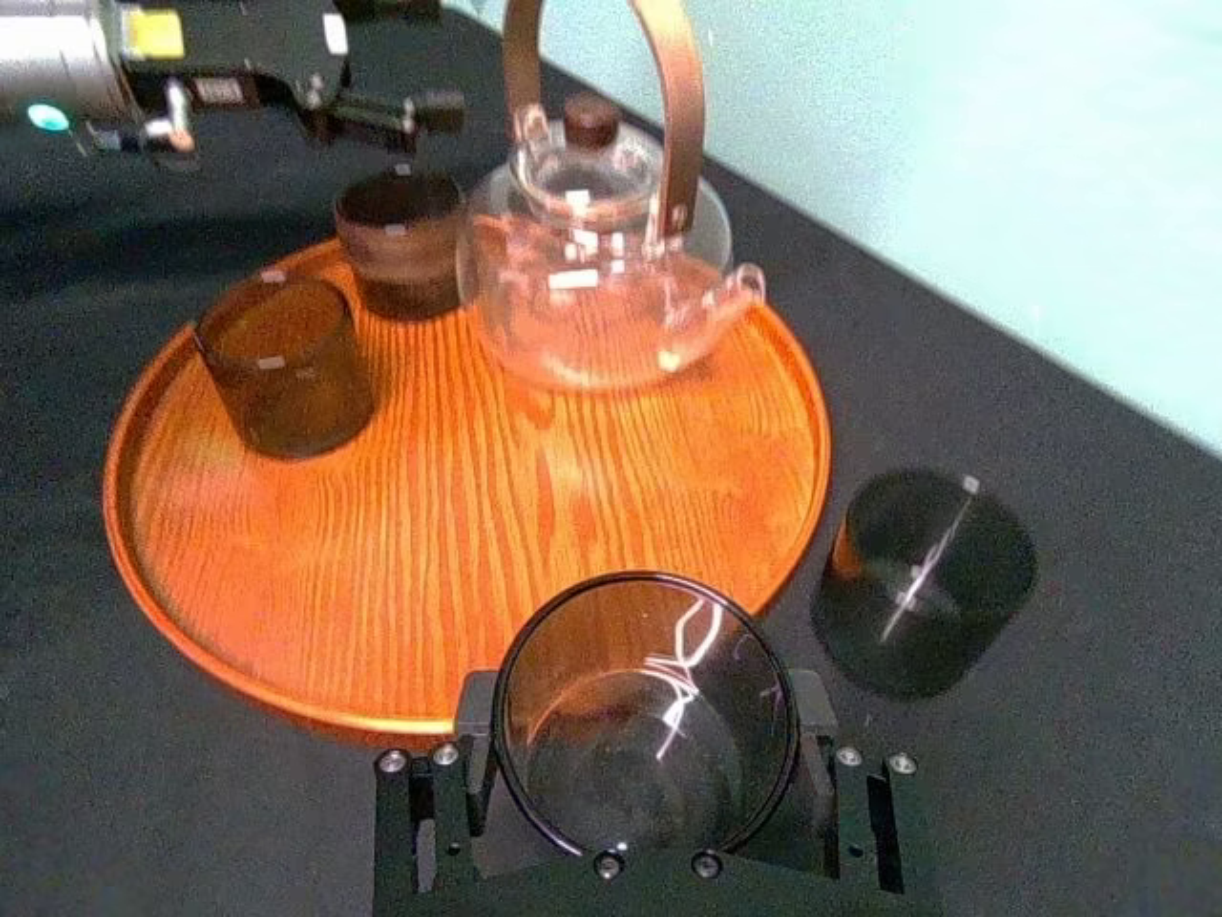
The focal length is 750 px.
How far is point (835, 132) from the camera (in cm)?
48.6
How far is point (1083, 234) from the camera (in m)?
0.386
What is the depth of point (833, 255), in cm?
49.1
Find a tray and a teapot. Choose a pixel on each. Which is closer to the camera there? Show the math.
Tray: at (346, 581), depth ~ 30.7 cm
Teapot: at (600, 281), depth ~ 33.9 cm
Compare the depths: 30.7 < 33.9
Answer: tray
